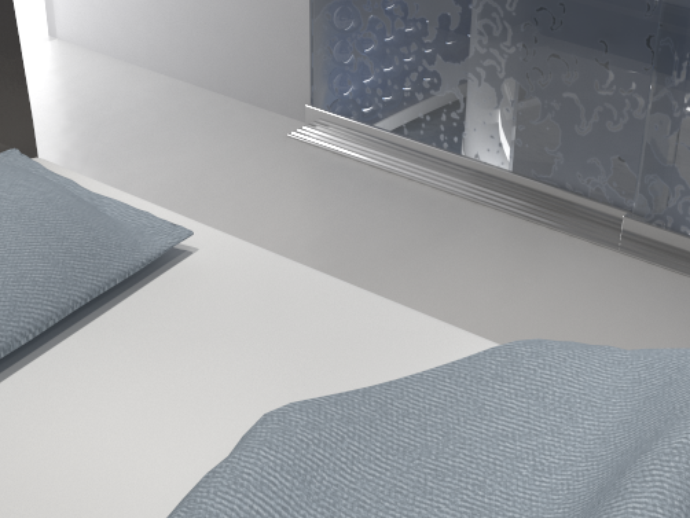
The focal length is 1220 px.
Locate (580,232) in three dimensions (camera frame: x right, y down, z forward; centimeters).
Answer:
(59, -6, 300)

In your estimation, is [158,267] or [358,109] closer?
[158,267]

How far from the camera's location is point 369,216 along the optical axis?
10.1 feet

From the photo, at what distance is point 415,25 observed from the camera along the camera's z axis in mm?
3128

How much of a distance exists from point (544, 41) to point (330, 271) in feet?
2.49

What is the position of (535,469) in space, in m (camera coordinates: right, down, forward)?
(0.24, 0.27, 1.56)

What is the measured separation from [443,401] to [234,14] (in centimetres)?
212

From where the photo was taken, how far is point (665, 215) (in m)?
2.86

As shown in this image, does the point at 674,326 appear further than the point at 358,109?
No

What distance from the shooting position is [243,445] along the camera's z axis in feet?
5.05

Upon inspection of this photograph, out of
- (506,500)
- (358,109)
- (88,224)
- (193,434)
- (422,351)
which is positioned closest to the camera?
(506,500)

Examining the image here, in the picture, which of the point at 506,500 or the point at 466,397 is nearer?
the point at 506,500

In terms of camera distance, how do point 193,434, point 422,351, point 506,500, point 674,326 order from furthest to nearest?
point 674,326 → point 422,351 → point 193,434 → point 506,500

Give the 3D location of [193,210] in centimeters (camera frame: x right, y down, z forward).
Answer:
(-37, -12, 309)

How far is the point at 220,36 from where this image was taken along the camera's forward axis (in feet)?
11.9

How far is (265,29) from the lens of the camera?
349 centimetres

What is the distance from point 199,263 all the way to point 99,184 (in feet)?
1.14

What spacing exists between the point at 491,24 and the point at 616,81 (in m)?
0.36

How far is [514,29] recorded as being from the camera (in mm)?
2945

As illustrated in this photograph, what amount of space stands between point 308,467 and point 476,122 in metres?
1.76

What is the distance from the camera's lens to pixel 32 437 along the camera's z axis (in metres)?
1.67

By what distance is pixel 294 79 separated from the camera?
350 cm

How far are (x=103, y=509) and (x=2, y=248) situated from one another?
49cm
